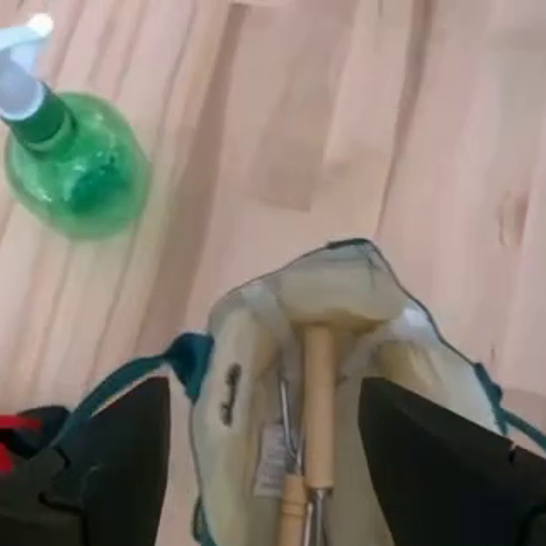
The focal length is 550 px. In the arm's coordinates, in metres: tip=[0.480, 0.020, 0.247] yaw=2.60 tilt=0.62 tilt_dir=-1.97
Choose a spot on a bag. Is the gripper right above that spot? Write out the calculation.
Bag: pixel (337, 290)
Where the gripper would land: (276, 443)
Offset right in the picture ≈ 0.030 m
Offset up in the picture ≈ 0.063 m
Picture right, in the arm's axes = (cos(yaw), sin(yaw)) = (cos(2.60), sin(2.60)) = (-0.857, 0.516)
Picture up, in the arm's axes = (-sin(yaw), cos(yaw)) = (-0.516, -0.857)
Move = offset right × picture right + offset up × picture up = 0.030 × (-0.857, 0.516) + 0.063 × (-0.516, -0.857) = (-0.058, -0.039) m
Target = tip + move = (0.480, 0.020) + (-0.058, -0.039) = (0.422, -0.019) m
Length of the move = √((-0.058)² + (-0.039)²) = 0.070 m
Lined up (within 0.02 m)? 0.070 ≥ 0.02, so no
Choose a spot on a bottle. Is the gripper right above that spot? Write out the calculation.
Bottle: pixel (75, 162)
Where the gripper would land: (276, 443)
Offset right in the picture ≈ -0.113 m
Offset up in the picture ≈ 0.159 m
Picture right, in the arm's axes = (cos(yaw), sin(yaw)) = (cos(2.60), sin(2.60)) = (-0.857, 0.516)
Picture up, in the arm's axes = (-sin(yaw), cos(yaw)) = (-0.516, -0.857)
Move = offset right × picture right + offset up × picture up = -0.113 × (-0.857, 0.516) + 0.159 × (-0.516, -0.857) = (0.015, -0.195) m
Target = tip + move = (0.480, 0.020) + (0.015, -0.195) = (0.495, -0.175) m
Length of the move = √(0.015² + (-0.195)²) = 0.196 m
Lined up (within 0.02 m)? 0.196 ≥ 0.02, so no
